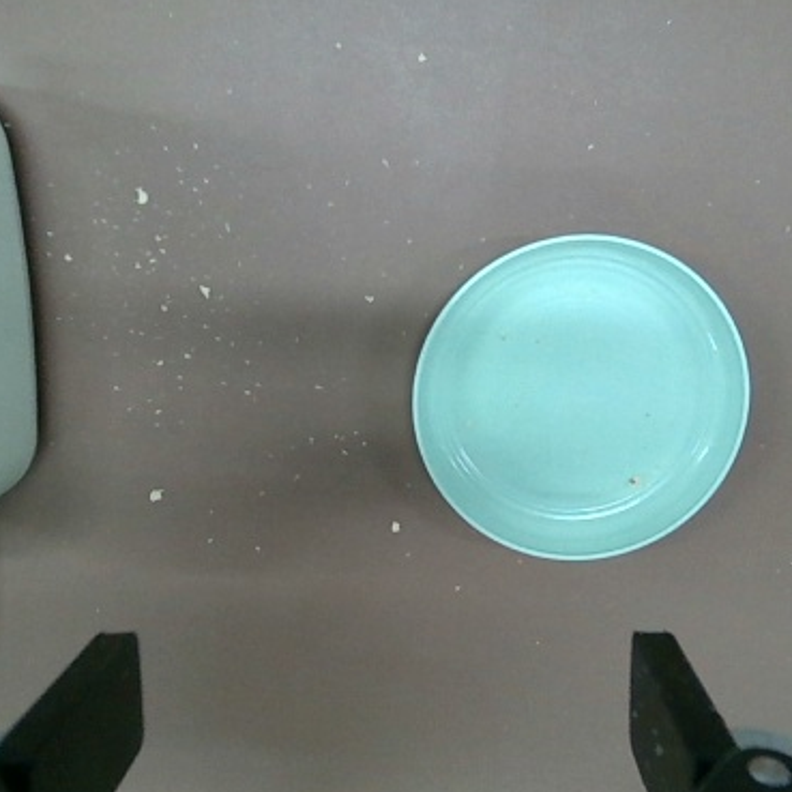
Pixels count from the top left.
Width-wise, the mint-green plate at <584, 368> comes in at 19.8 cm.
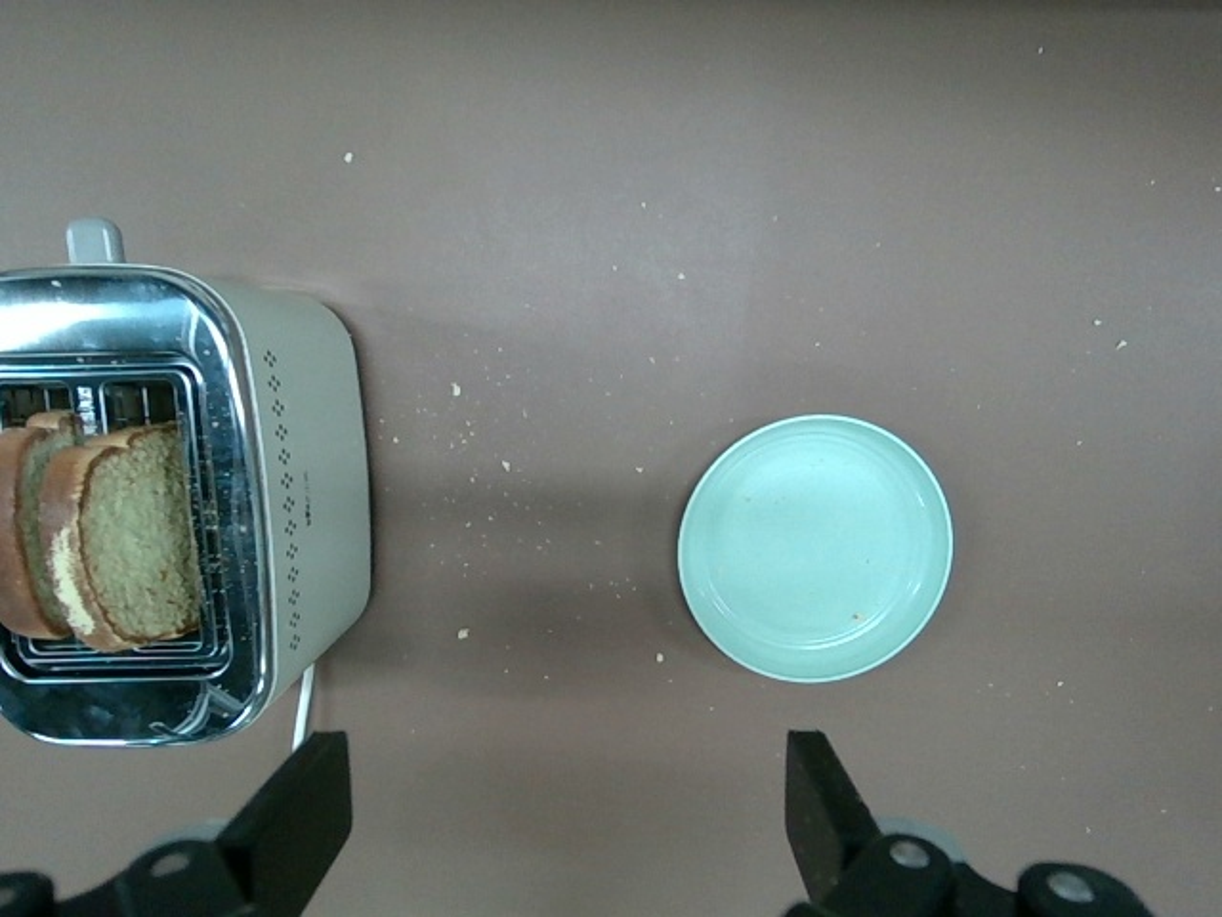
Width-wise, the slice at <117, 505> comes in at 7.0 cm.
